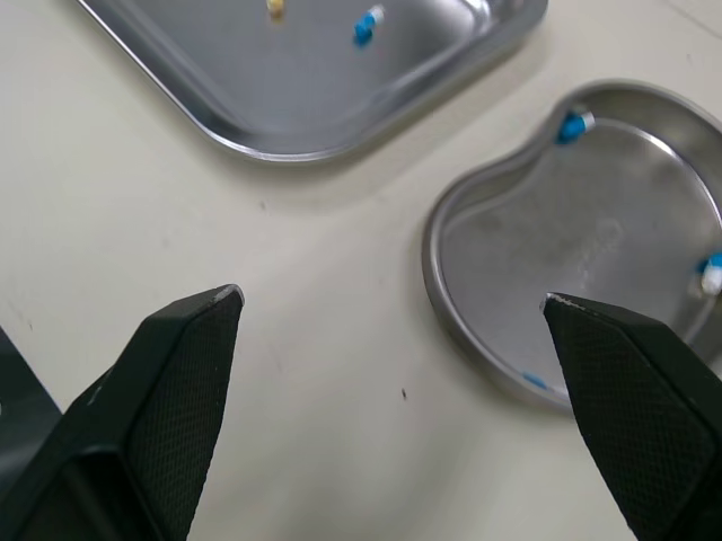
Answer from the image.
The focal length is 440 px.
Can you tell if the spot at <167, 18> is closer to the camera than the spot at <635, 490>? Write 1 for yes and 0 for no.
0
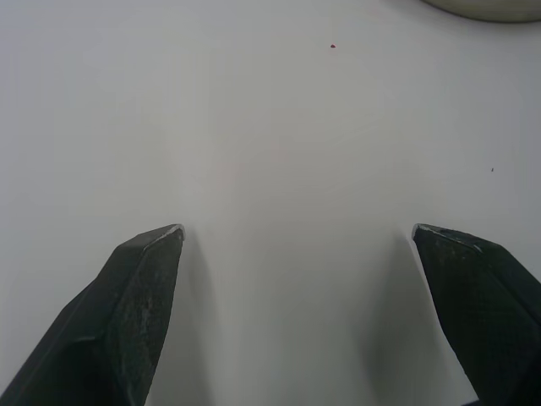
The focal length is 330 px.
Can you tell if the spot at <190, 347> is closer to the camera than the spot at <132, 277>? Write 1 for yes and 0 for no.
0
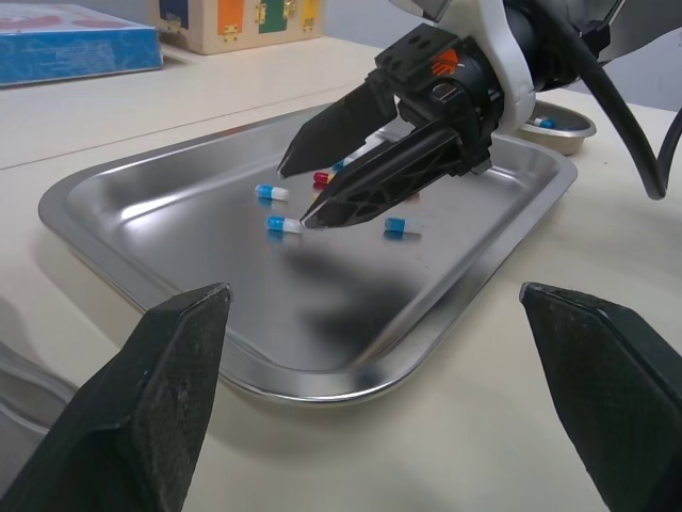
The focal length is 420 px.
Can you tell if the spot at <469, 203> is closer to the camera than the spot at <628, 427>? Write 1 for yes and 0 for no.
0
